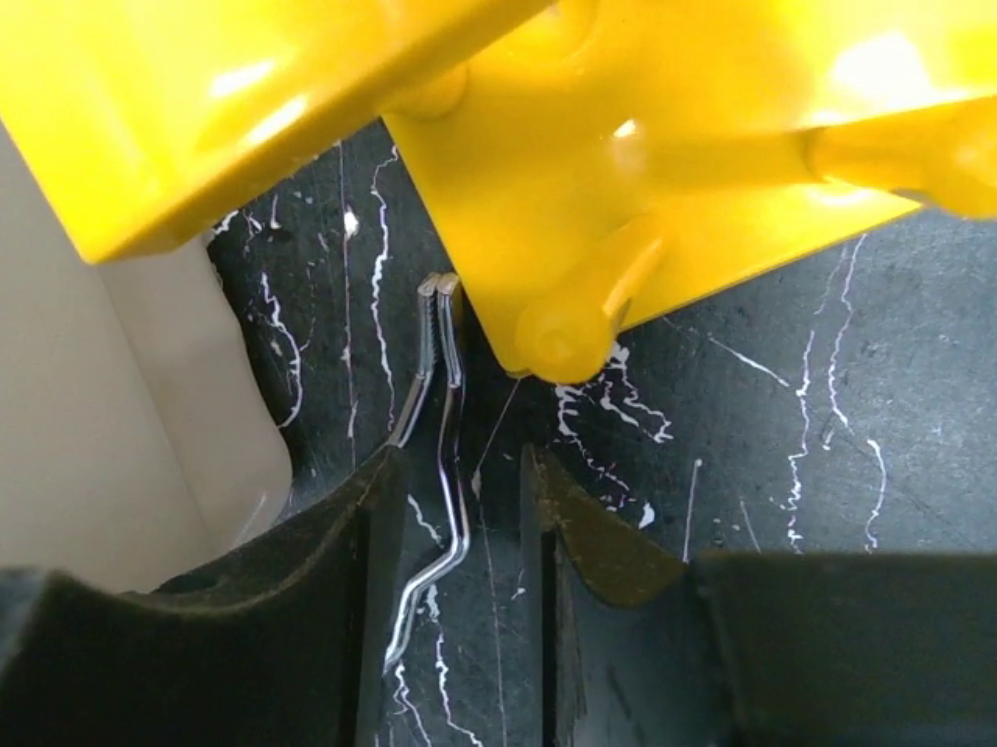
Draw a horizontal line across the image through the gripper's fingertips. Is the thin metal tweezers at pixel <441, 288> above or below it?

above

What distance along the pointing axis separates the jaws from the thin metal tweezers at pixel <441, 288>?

2.3 centimeters

